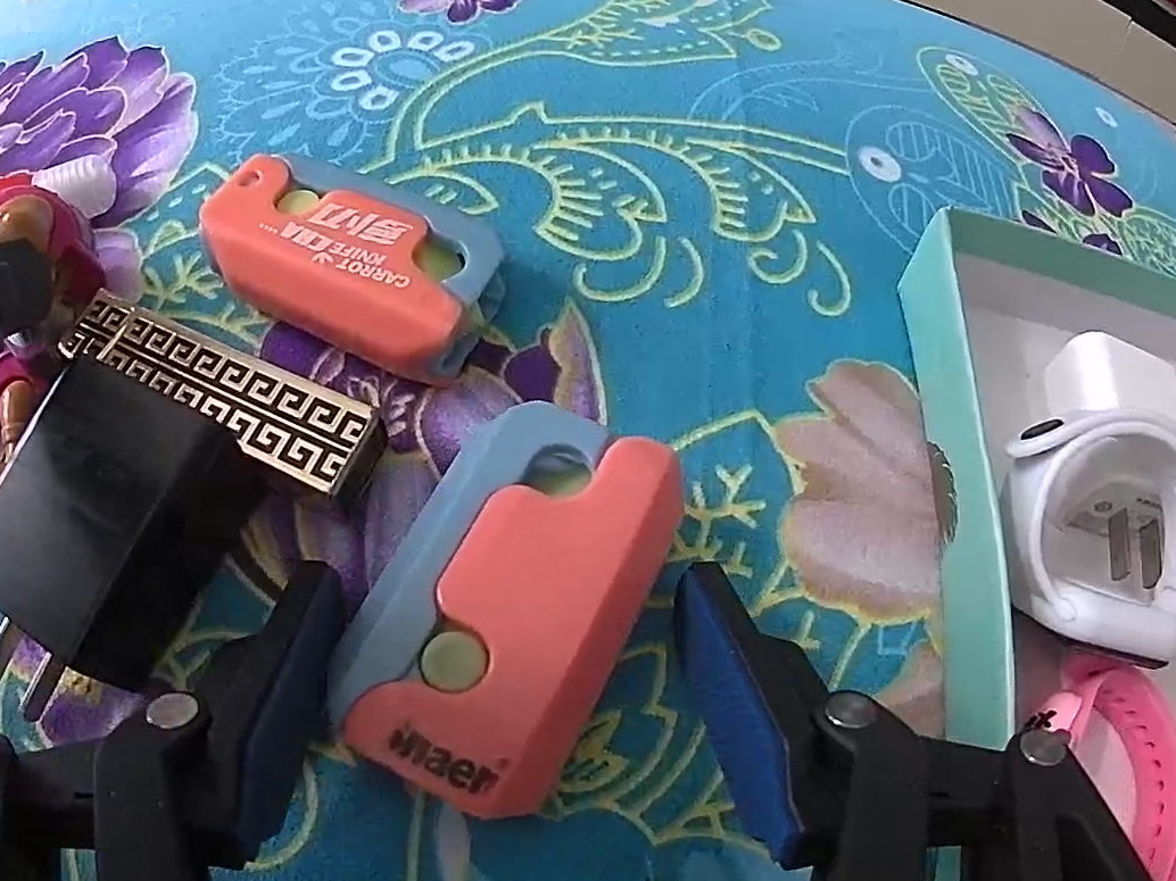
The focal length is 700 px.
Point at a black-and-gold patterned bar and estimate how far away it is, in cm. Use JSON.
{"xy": [234, 396], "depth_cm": 13.0}
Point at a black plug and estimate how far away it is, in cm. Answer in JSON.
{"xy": [109, 515], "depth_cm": 10.3}
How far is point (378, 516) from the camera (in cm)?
13.3
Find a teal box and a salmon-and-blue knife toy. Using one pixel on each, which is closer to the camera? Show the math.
Teal box: at (940, 345), depth ≈ 13.2 cm
Salmon-and-blue knife toy: at (524, 617), depth ≈ 9.8 cm
Compare the depths: 9.8 < 13.2
Closer: salmon-and-blue knife toy
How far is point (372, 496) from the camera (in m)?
0.14
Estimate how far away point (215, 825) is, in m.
0.06
